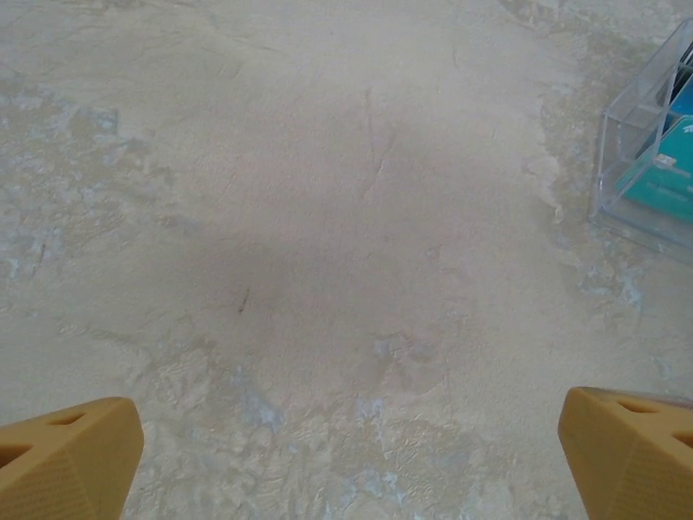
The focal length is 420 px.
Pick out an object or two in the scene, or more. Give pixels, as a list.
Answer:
- clear plastic box [619,134]

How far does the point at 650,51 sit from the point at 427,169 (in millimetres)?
235

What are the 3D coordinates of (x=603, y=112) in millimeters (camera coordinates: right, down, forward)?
(188, -104, 300)

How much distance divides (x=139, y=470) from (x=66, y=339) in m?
0.068

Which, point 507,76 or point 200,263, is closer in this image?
point 200,263

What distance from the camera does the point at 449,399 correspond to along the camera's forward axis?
0.211 m

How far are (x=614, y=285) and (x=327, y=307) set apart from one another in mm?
174

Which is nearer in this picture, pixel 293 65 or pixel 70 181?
pixel 70 181

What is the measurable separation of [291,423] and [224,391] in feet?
0.113

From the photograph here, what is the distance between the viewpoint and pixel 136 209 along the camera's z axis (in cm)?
22.0

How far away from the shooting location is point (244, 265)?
0.717 feet

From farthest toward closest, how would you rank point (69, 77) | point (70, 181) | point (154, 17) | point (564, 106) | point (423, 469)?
point (564, 106), point (154, 17), point (69, 77), point (70, 181), point (423, 469)

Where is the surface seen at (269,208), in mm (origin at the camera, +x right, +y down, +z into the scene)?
(-40, -27, 232)

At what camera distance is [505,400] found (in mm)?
215

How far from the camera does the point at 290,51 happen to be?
27.5 cm

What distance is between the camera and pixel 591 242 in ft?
0.850

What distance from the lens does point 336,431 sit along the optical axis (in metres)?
0.197

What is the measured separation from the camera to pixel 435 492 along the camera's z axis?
7.66 inches
